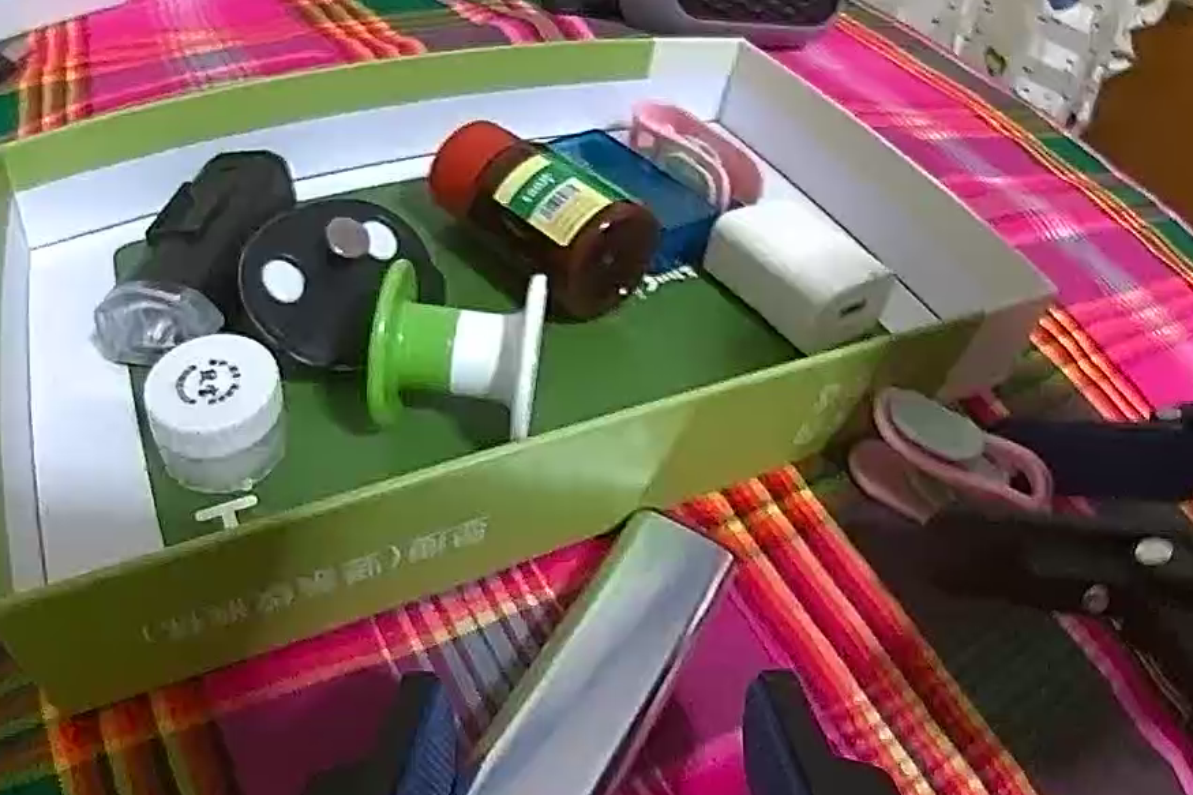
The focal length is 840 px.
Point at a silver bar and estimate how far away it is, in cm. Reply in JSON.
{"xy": [566, 734], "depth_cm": 12.6}
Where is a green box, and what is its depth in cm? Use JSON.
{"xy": [82, 581], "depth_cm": 9.9}
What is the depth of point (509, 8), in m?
0.343
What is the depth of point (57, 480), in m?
0.146
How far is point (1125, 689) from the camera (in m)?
0.157
